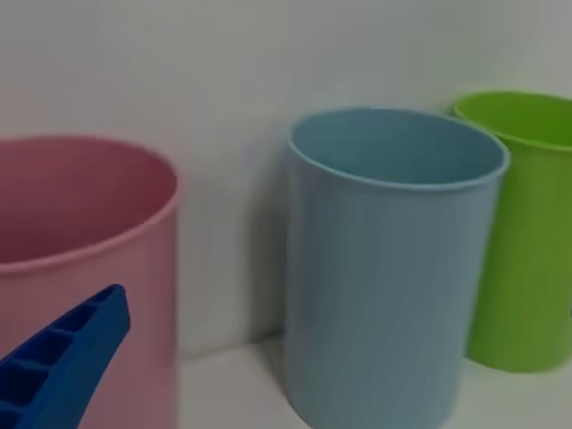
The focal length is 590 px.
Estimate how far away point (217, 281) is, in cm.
50.2
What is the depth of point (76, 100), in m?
0.404
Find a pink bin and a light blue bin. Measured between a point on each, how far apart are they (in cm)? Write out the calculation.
Pink bin: pixel (132, 398), depth ≈ 31.9 cm
Light blue bin: pixel (386, 272), depth ≈ 38.7 cm
Offset across the image ≈ 15.2 cm
Depth offset = 38.7 - 31.9 = 6.8 cm
Straight-line distance = √(offset across the image² + depth offset²) = √(15.2² + 6.8²) = 16.7 cm
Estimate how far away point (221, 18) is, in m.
0.433
